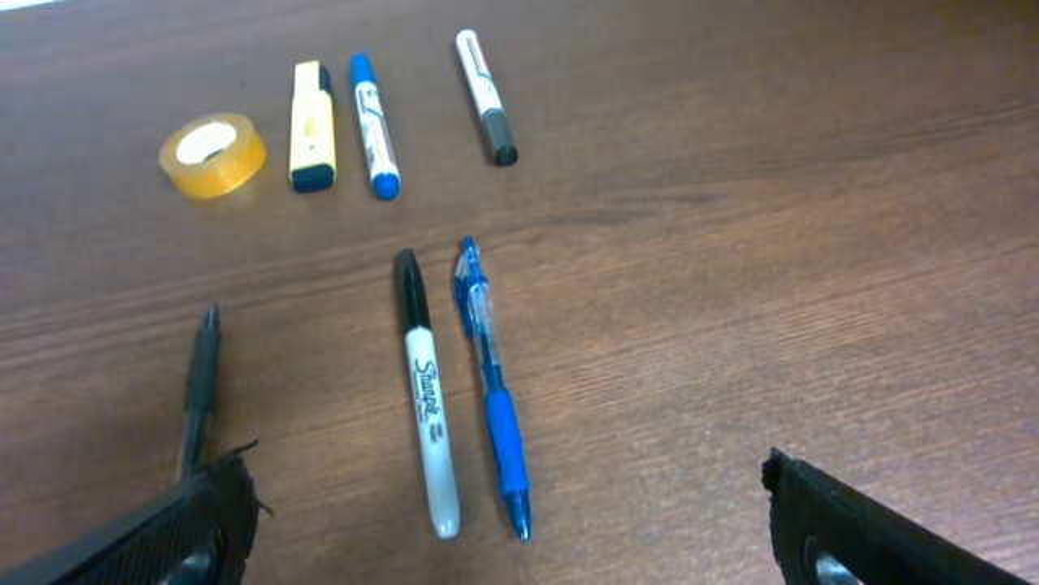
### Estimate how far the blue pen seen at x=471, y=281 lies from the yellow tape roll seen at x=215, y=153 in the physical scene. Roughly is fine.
7 inches.

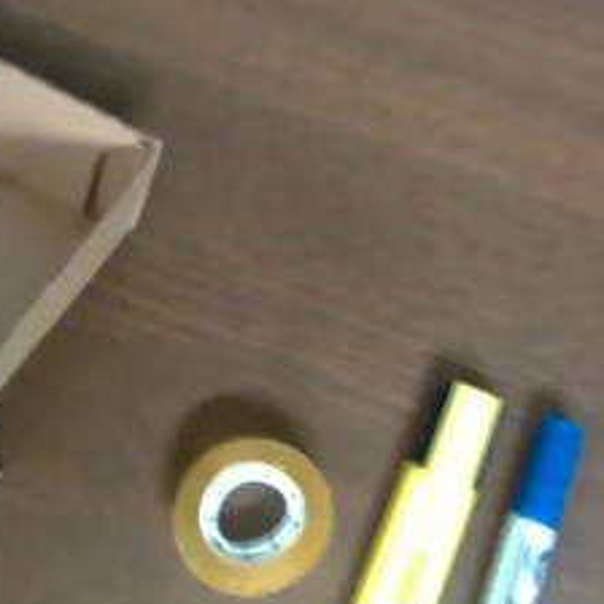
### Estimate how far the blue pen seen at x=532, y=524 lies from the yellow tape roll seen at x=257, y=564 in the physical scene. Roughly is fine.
4 inches.

